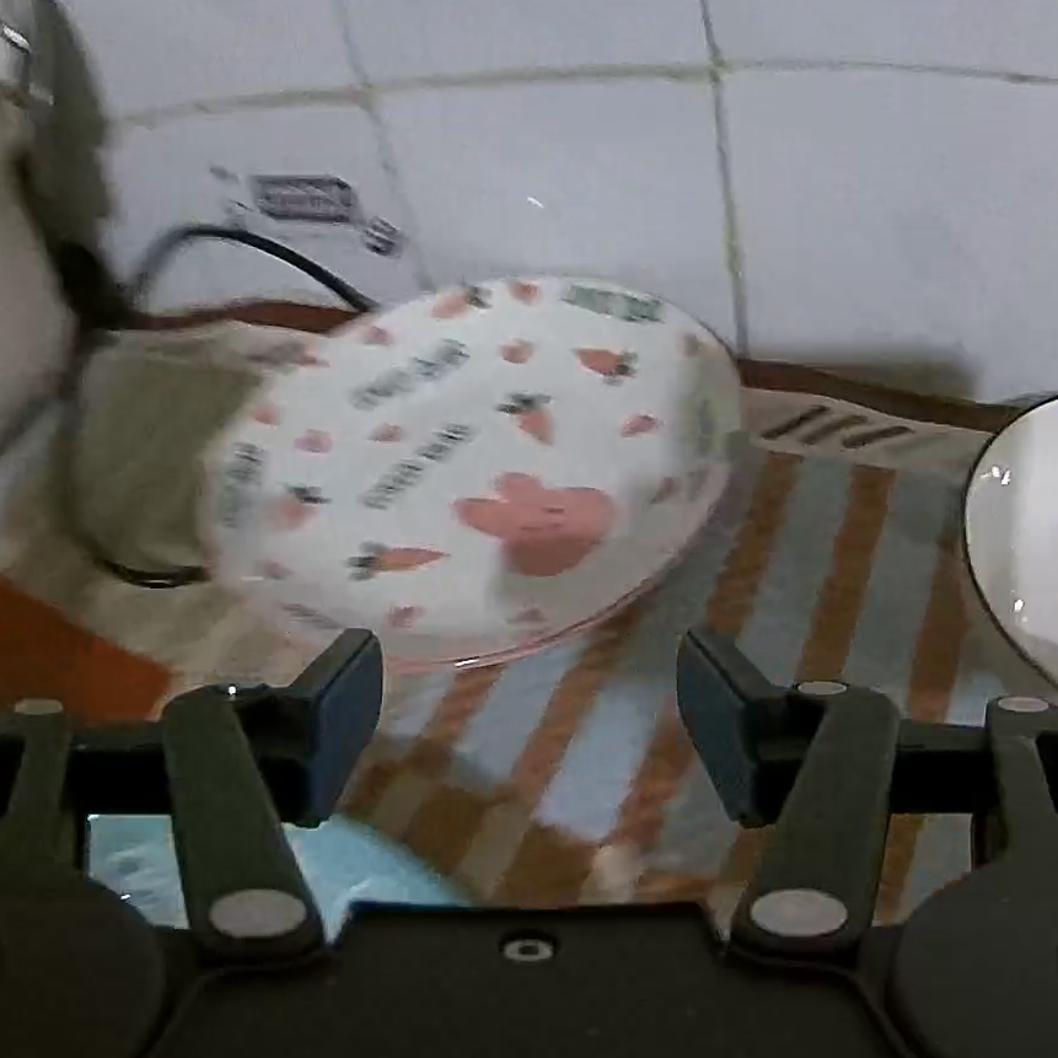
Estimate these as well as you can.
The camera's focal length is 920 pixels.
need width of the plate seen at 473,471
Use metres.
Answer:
0.195 metres.
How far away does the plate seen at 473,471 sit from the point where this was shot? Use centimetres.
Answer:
34.9 centimetres.
